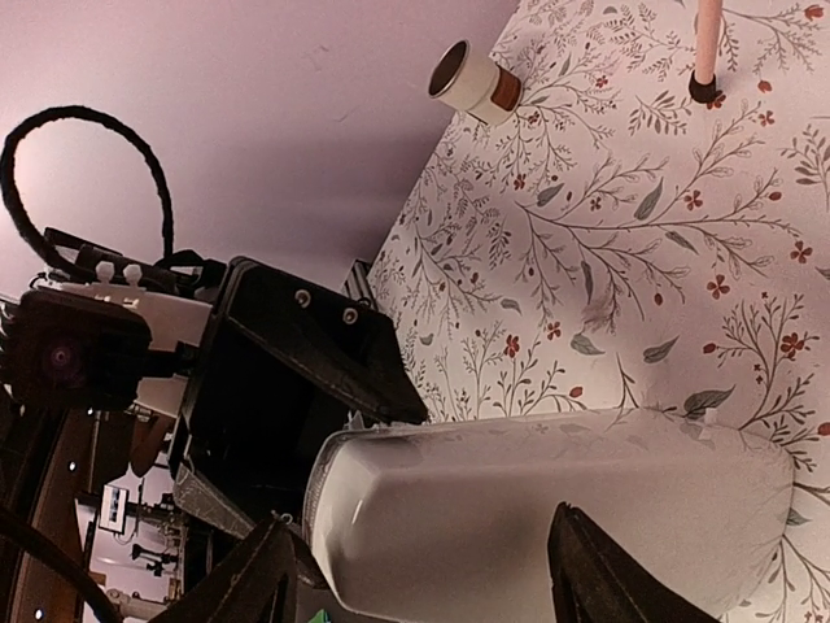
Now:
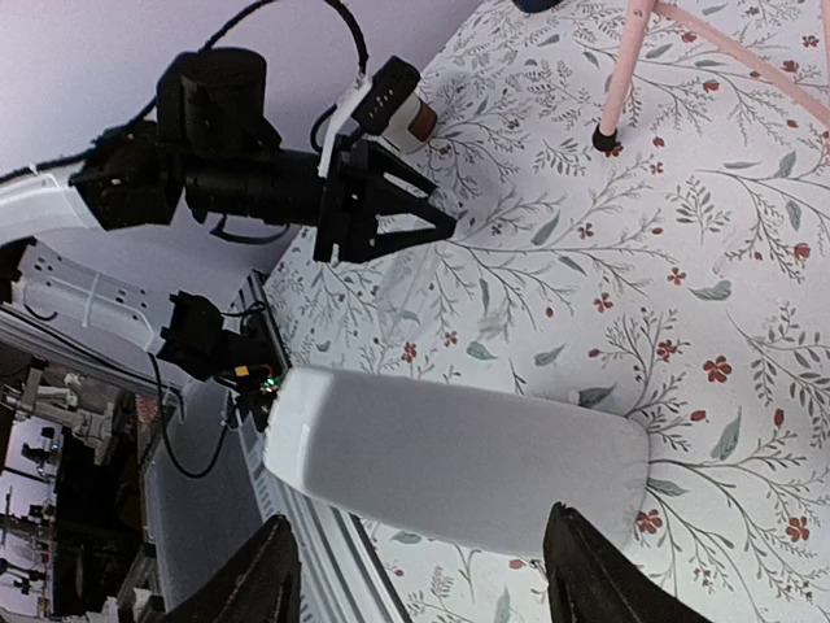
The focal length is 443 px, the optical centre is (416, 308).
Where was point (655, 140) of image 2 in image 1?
[760, 85]
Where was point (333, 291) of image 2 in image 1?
[434, 280]
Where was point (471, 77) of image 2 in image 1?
[550, 35]
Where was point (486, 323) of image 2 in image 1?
[591, 313]
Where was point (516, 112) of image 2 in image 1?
[603, 67]
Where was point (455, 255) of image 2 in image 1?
[554, 235]
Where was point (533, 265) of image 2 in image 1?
[638, 243]
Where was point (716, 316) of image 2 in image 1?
out of view
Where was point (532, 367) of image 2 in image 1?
[641, 365]
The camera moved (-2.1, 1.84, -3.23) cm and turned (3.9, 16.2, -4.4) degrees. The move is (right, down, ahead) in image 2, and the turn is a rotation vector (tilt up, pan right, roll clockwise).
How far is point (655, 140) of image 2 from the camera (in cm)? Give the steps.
In image 1: (760, 85)
Lens distortion: too large to triangulate
Estimated depth ≈ 29.8 cm
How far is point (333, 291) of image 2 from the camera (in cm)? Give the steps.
In image 1: (434, 280)
Lens distortion: small
Without the rotation = (434, 280) rotated by (-3.9, -16.2, 4.4) degrees = (308, 307)
Disparity in x = 308 - 333 = -25 px
Pixels from centre = 308 - 416 = -108 px
Depth = (focal length · move right - pixels from centre · move ahead) / disparity = (443 · (-2.1) - (-108) · (-3.23)) / (-25) = (-930.3 - 348.84) / (-25) = -1279.14 / (-25) = 51.2 cm
